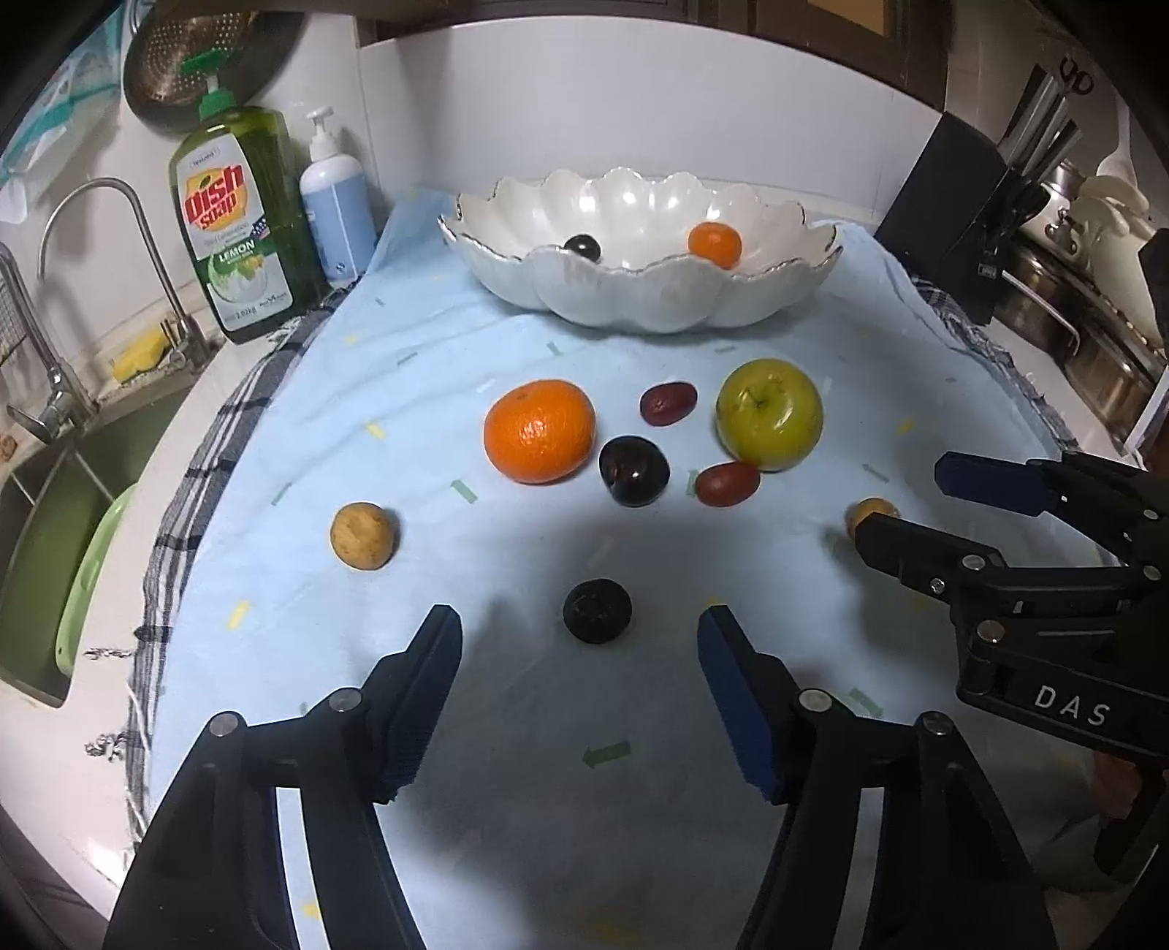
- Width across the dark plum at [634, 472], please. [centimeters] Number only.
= 2.7
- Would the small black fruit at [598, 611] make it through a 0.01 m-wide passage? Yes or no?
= no
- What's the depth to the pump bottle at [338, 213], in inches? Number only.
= 11.4
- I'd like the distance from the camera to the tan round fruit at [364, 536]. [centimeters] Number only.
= 15.3
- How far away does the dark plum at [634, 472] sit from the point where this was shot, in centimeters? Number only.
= 16.9
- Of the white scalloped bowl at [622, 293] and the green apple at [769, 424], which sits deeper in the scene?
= white scalloped bowl
